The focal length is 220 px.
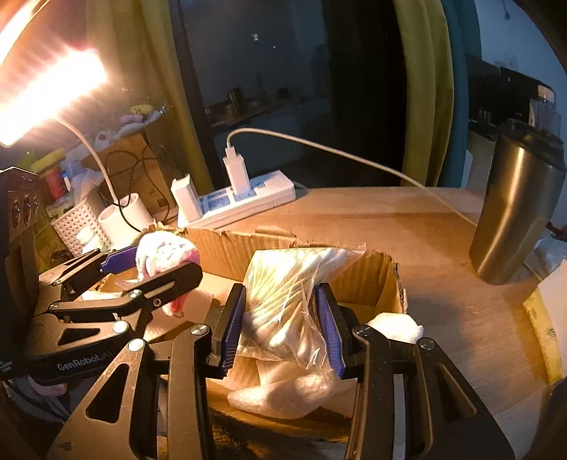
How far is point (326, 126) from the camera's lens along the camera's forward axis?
63.8 centimetres

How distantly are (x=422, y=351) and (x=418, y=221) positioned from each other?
0.248 metres

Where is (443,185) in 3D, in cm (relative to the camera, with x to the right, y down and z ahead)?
(65.7, -18.6, 68.4)

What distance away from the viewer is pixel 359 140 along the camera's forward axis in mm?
674

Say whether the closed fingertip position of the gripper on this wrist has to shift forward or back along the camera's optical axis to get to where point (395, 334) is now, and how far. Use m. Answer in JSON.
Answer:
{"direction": "back", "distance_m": 0.053}

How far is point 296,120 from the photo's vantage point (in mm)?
608

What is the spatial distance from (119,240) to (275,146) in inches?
19.53

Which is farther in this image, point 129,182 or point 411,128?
point 411,128

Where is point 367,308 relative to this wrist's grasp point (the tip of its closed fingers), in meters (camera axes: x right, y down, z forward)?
(0.078, 0.033, 0.049)

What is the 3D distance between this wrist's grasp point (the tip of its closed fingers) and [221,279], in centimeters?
12.8

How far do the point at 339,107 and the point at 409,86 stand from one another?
255 millimetres

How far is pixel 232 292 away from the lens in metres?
0.110

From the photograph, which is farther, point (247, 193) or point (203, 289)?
point (247, 193)

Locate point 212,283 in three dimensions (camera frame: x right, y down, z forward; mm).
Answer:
(-76, 59, 235)

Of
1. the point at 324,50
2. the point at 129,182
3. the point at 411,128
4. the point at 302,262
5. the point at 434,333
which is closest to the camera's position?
the point at 302,262

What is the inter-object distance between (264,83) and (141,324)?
0.642 metres

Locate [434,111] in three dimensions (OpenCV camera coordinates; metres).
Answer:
(0.510, -0.394, 0.502)

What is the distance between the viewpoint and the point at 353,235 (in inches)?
10.32

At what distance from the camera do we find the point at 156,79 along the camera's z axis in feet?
1.029

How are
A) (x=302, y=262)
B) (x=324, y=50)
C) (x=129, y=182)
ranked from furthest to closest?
(x=324, y=50), (x=129, y=182), (x=302, y=262)

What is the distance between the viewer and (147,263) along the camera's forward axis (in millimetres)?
137

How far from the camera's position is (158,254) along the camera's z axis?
0.135m

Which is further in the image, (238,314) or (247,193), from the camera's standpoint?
(247,193)

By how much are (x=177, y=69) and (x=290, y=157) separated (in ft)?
1.397

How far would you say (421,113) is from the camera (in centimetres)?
51.8

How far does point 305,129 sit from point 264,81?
200mm

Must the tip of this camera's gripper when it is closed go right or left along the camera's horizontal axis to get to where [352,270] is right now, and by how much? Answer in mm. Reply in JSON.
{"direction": "right", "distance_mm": 56}
